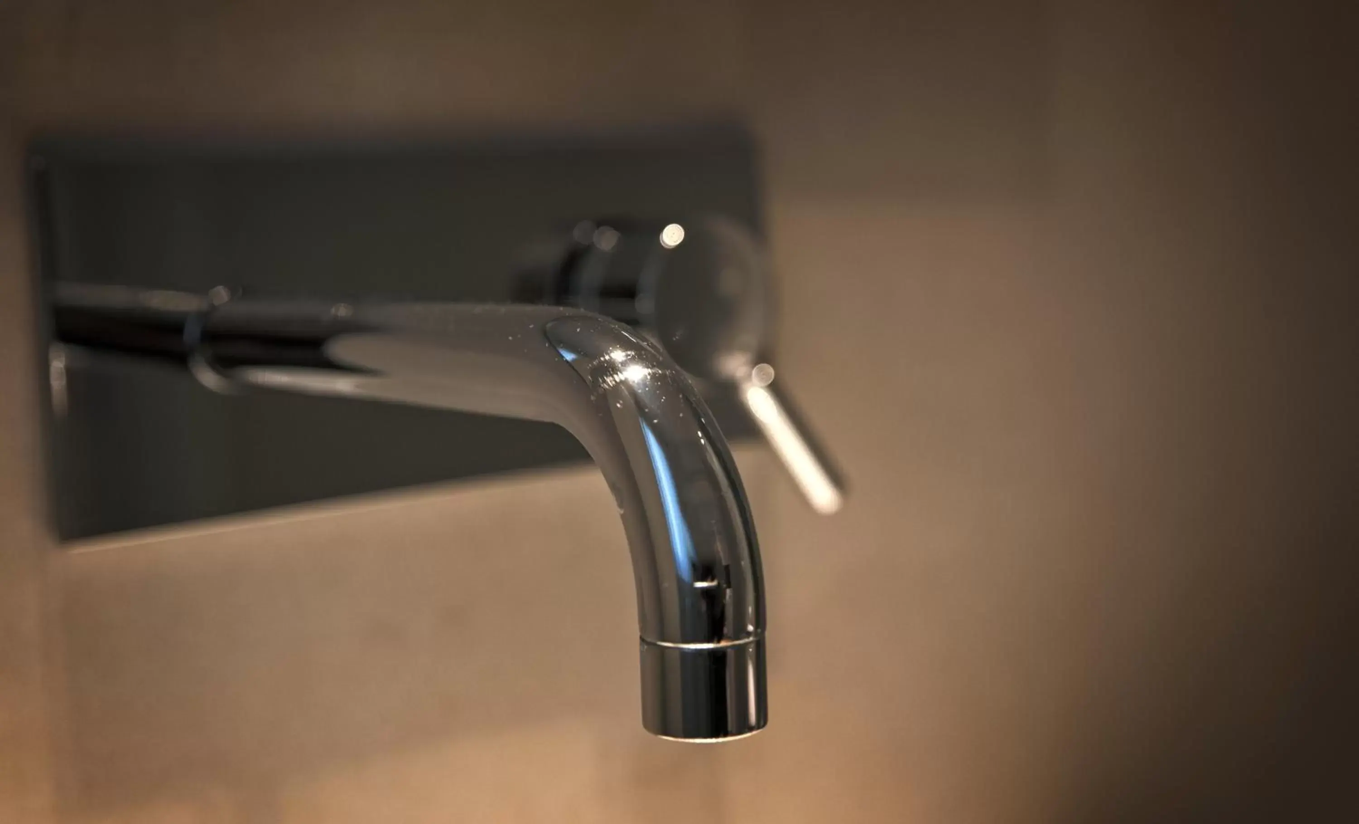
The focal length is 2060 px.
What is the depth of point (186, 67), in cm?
51.9
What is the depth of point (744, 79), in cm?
63.7
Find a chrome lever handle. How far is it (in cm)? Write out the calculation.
Position in the image: (791, 438)
Edges: (746, 370), (837, 510)
Apparent size = sqrt((837 - 746)^2 + (510 - 370)^2) = 167 px
Real size ≈ 4.5 cm
Distance = focal length * real size / apparent size = 2060 * 4.5 / 167 = 55.5 cm
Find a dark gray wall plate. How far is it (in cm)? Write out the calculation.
Position in the image: (339, 257)
Edges: (45, 387), (752, 159)
Apparent size = sqrt((752 - 45)^2 + (387 - 159)^2) = 743 px
Real size ≈ 19.1 cm
Distance = focal length * real size / apparent size = 2060 * 19.1 / 743 = 53.0 cm
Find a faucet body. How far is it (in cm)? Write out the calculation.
Position in the image: (515, 383)
Edges: (59, 291), (760, 578)
Apparent size = sqrt((760 - 59)^2 + (578 - 291)^2) = 757 px
Real size ≈ 13.6 cm
Distance = focal length * real size / apparent size = 2060 * 13.6 / 757 = 37.0 cm
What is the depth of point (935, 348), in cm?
70.7
